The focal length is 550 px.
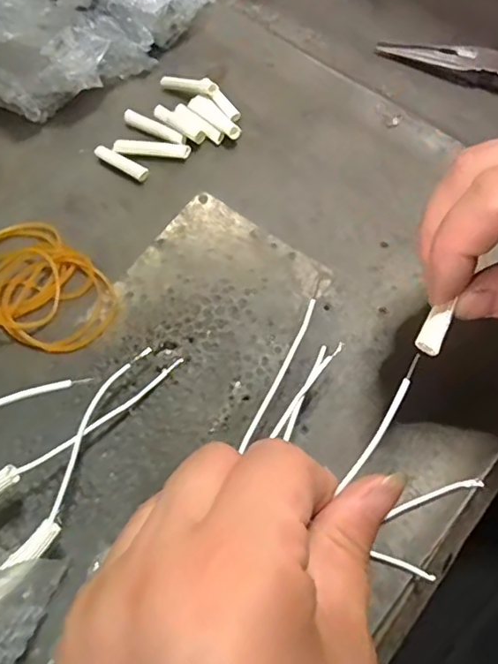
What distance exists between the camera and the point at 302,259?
11.10 inches

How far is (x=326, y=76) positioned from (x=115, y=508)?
27.4 cm

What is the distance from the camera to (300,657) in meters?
0.132

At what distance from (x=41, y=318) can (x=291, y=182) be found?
151 millimetres

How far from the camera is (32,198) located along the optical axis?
0.307 meters

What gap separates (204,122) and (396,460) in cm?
20.9

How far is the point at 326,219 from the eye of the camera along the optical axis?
29.4cm

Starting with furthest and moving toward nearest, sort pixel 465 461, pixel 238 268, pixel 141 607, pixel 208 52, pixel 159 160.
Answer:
pixel 208 52 > pixel 159 160 > pixel 238 268 > pixel 465 461 > pixel 141 607

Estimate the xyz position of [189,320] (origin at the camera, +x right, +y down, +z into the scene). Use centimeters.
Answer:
(-2.8, -0.6, 26.4)

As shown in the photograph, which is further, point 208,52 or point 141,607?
point 208,52

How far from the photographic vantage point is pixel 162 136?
1.020ft

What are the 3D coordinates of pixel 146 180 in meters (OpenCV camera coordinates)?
(-0.058, -0.086, 0.307)

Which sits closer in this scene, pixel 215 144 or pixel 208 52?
pixel 215 144

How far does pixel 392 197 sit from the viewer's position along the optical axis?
0.298 meters

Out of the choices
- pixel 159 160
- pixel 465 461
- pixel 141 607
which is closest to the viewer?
pixel 141 607

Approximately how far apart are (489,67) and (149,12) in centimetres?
20.7

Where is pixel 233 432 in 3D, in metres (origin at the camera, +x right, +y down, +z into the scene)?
(-0.007, 0.043, 0.244)

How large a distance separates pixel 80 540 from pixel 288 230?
0.176 m

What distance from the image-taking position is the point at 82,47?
0.308 m

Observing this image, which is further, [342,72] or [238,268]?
[342,72]

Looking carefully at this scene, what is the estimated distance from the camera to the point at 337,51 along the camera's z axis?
34.6cm

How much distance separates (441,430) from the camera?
0.815 ft

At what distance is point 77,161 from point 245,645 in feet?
0.884
